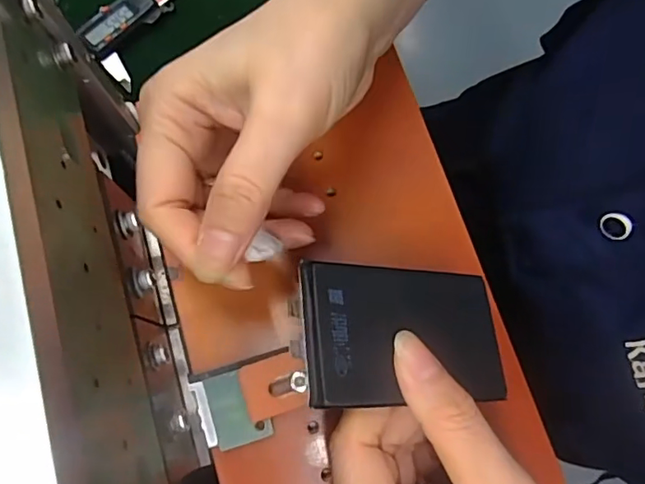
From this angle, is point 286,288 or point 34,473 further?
point 286,288

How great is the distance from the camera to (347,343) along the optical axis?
177 millimetres

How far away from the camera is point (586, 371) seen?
225 millimetres

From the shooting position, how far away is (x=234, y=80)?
174mm

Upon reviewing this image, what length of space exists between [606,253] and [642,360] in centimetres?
4.4

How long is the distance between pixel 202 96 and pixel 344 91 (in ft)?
0.15

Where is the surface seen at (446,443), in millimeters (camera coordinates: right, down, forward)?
(38, 62, 164)

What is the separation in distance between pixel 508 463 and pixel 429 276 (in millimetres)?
71

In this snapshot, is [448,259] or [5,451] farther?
[448,259]

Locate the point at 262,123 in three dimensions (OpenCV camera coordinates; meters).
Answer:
(-0.018, -0.036, 0.164)

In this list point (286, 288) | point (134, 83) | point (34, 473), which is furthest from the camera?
point (134, 83)

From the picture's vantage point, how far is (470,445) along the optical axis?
6.43 inches

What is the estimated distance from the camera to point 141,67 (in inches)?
15.70

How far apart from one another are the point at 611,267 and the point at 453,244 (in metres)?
0.07

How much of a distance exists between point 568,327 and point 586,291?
18mm

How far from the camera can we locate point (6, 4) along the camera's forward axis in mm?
169

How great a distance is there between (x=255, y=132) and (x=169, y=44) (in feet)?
0.93

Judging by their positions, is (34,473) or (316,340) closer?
(34,473)

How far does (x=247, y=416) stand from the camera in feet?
0.73

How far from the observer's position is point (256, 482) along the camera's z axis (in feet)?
0.74

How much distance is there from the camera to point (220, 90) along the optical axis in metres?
0.18

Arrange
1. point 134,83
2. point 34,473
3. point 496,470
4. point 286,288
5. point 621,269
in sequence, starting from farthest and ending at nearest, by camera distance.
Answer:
point 134,83, point 286,288, point 621,269, point 496,470, point 34,473

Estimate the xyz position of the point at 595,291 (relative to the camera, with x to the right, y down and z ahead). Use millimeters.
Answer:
(115, 21, 225)
